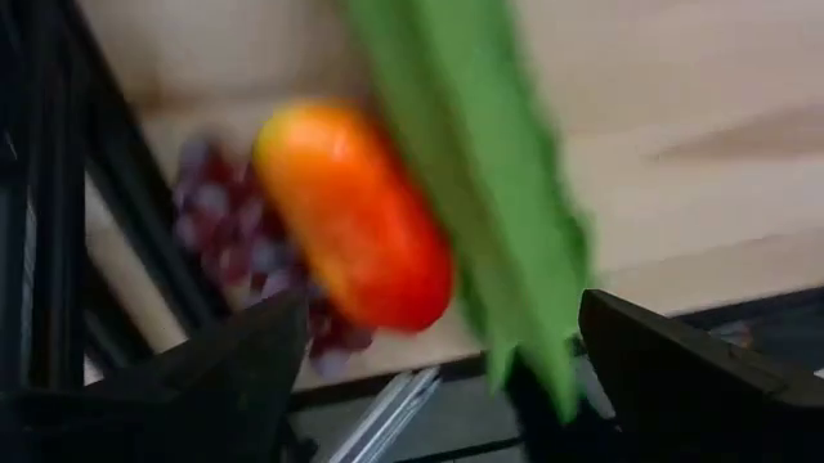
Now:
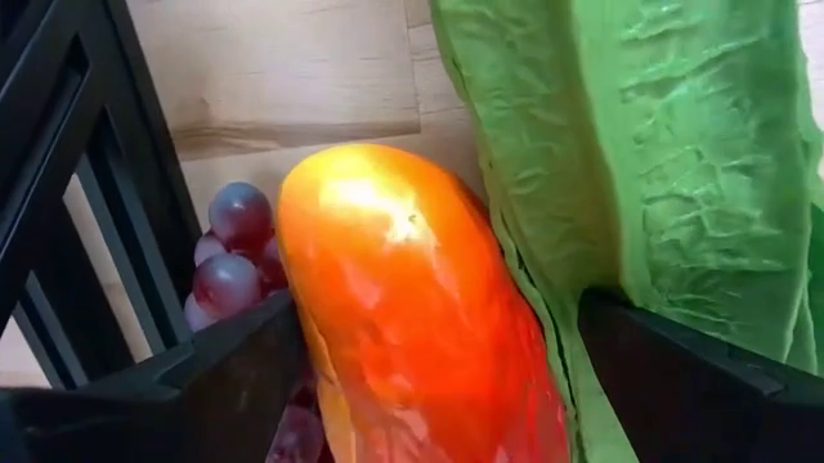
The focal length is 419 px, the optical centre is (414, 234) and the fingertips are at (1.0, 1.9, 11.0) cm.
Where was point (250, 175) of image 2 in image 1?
[200, 127]
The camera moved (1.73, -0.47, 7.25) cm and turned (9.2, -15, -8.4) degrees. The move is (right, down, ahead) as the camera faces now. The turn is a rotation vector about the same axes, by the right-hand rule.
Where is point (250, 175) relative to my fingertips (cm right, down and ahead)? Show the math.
In image 1: (200, 127)
Lens distortion: small
Corrected for the turn = (200, 127) rotated by (-9.2, 15, 8.4) degrees = (339, 183)
Shift in x = 339 - 250 = 89 px
Pixels from centre = 339 - 414 = -75 px
Depth = (focal length · move right - pixels from centre · move ahead) / shift = (419 · 1.73 - (-75) · 7.25) / 89 = (724.87 - (-543.75)) / 89 = 1268.62 / 89 = 14.3 cm
Right of the camera = (x - centre x) · depth / focal length = (250 - 414) · 14.3 / 419 = -5.6 cm
Down from the camera = (y - centre y) · depth / focal length = (175 - 234) · 14.3 / 419 = -2.0 cm
Offset = (right, down, depth) - fingertips = (-5.6, -2.0, 14.3) - (1.0, 1.9, 11.0) = (-6.6, -3.9, 3.3) cm
Is that point where the fingertips would close? no
